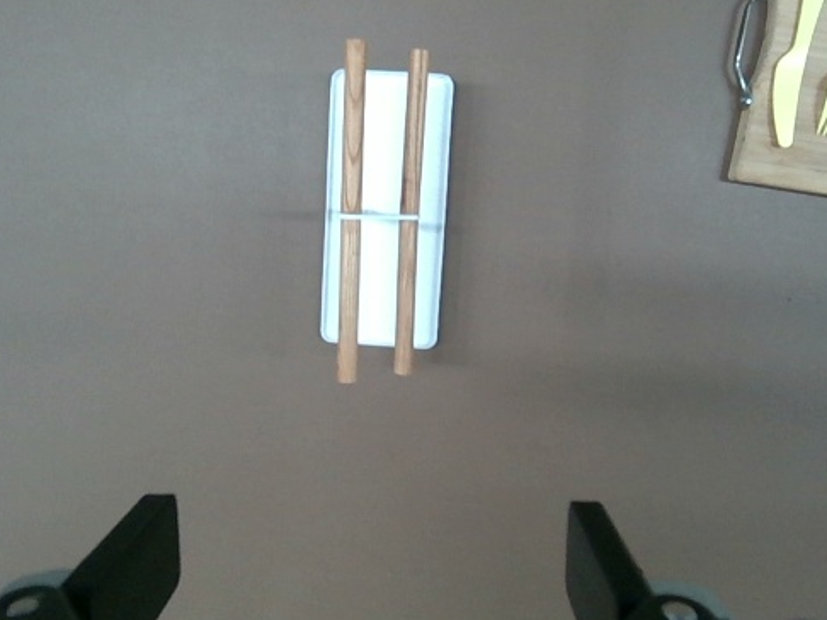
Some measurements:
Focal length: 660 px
Input: If we only count the gripper's forward direction, how far is the white tray at (439, 198) from the fingertips (centimetres)?
Output: 42.3cm from the fingertips.
Input: How far is the white tray at (439, 198) laterally from where the fingertips are (centimetres)?
Output: Roughly 3.1cm right.
